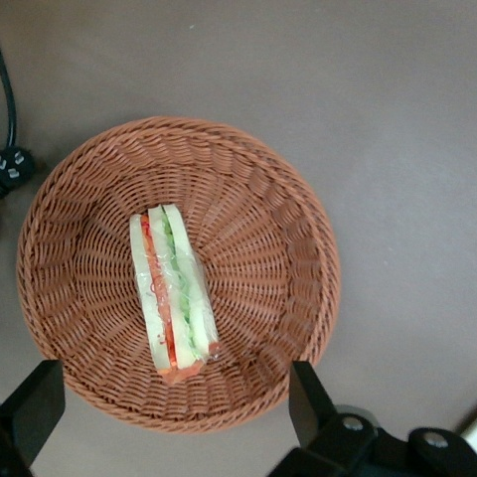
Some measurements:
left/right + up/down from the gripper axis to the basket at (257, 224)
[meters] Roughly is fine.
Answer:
Right: 0.06 meters, up: 0.04 meters
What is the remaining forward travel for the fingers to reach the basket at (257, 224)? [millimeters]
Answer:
Approximately 212 millimeters
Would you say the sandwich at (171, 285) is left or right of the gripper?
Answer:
Left
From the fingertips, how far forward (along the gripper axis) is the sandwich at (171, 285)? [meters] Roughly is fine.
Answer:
Approximately 0.14 meters
